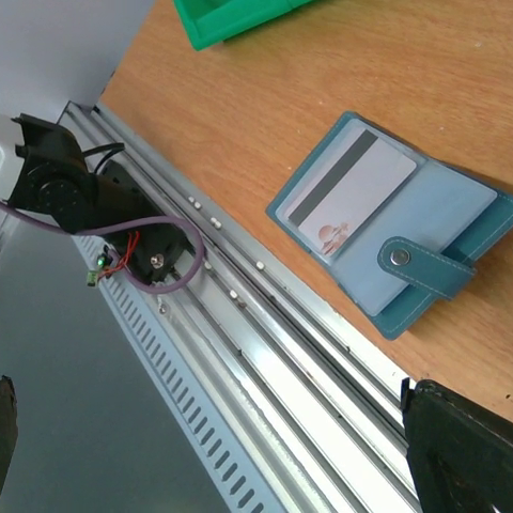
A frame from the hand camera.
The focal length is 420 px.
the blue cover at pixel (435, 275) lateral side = right
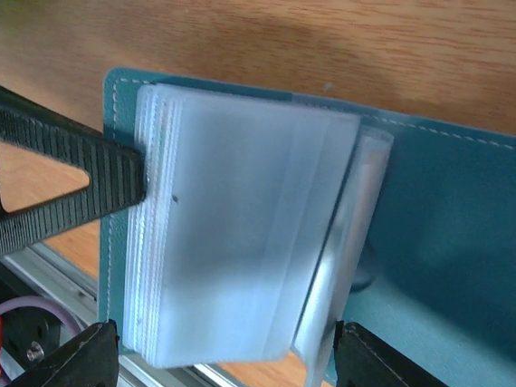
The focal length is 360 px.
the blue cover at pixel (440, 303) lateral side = right
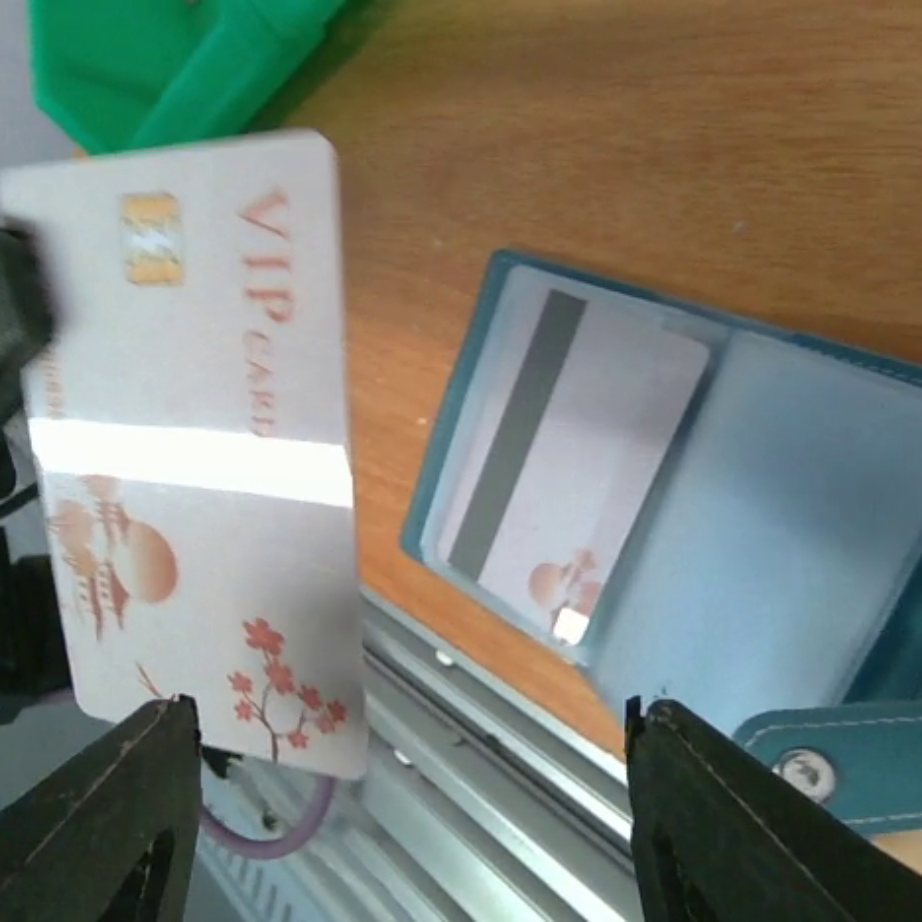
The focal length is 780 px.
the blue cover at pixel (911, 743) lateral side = right
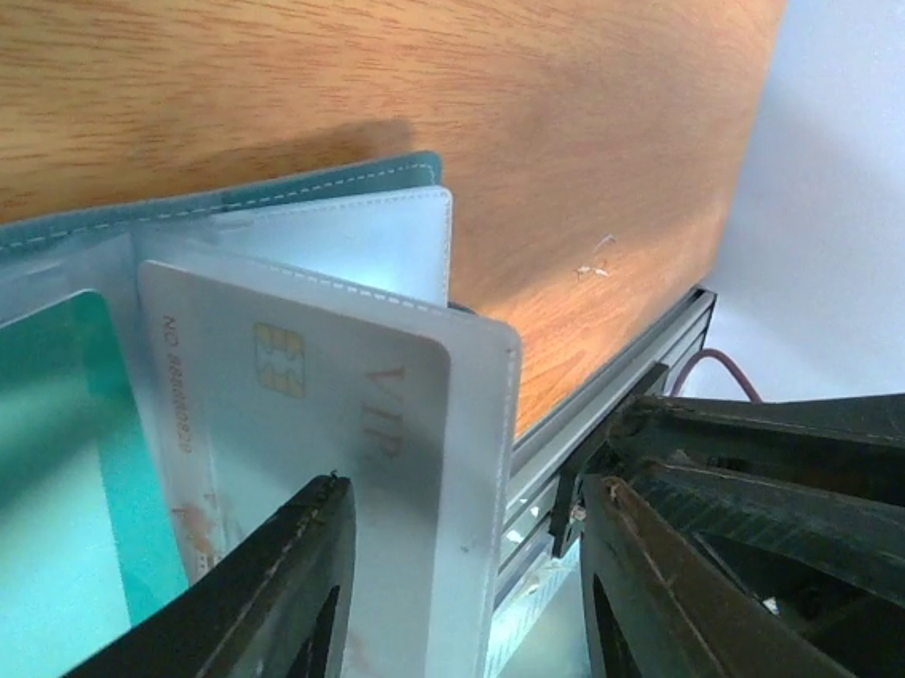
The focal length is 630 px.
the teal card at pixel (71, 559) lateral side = left
